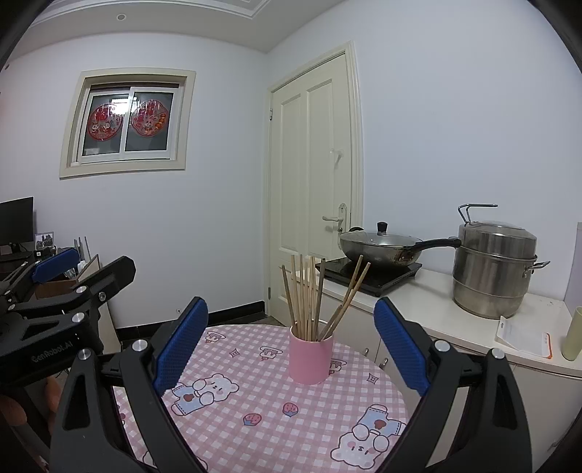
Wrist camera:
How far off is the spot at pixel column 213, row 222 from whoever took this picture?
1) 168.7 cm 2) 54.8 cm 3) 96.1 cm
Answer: 1
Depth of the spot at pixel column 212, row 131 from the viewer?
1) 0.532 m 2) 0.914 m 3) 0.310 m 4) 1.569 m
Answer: 4
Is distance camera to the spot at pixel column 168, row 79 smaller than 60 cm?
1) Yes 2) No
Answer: 2
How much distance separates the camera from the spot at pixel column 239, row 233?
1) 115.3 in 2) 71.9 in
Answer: 2
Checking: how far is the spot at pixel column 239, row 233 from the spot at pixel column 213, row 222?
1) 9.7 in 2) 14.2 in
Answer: 1
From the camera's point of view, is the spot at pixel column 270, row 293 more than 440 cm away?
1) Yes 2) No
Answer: 2
